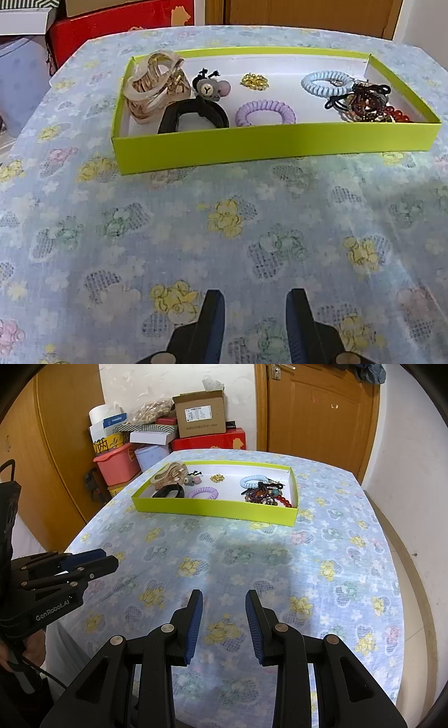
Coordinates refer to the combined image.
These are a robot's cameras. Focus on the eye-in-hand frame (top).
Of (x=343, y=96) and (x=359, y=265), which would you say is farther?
(x=343, y=96)

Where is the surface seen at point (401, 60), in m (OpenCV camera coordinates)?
(0.272, -0.201, 0.427)

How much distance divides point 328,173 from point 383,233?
0.062 m

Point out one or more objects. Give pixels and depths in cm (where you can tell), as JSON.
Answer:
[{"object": "pale blue spiral tie", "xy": [328, 83]}, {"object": "black hair clip", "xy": [192, 117], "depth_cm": 27.9}, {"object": "floral blue tablecloth", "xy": [133, 254], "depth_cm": 18.3}, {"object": "lilac spiral hair tie", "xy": [265, 113]}, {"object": "shallow lime-green cardboard tray", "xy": [279, 149], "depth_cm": 23.2}]

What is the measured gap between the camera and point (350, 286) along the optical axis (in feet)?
0.547

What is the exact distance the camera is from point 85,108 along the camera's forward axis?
30.3 centimetres

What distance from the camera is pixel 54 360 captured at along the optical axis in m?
0.134

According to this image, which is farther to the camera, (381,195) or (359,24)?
(359,24)

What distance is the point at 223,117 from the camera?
25.4cm

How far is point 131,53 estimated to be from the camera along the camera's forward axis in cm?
40.4

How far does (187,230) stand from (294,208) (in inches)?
2.79

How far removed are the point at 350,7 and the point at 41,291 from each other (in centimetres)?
136.8

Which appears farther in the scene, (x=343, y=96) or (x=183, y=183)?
(x=343, y=96)

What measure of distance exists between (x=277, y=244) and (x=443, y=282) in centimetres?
11.5

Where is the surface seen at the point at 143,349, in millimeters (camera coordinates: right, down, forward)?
(-42, 83, 142)

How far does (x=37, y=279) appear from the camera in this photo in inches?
6.63

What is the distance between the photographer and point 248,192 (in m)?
0.218

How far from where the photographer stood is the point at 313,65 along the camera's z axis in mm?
344
